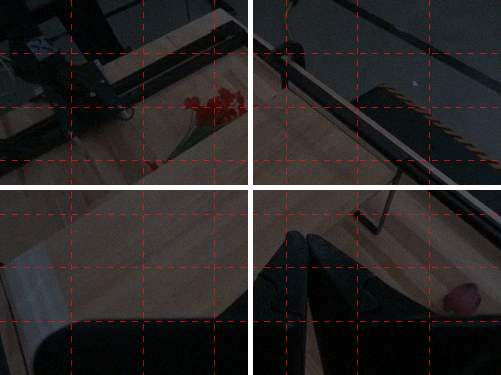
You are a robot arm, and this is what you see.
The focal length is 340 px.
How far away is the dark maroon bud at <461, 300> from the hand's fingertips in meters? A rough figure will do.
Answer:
0.39
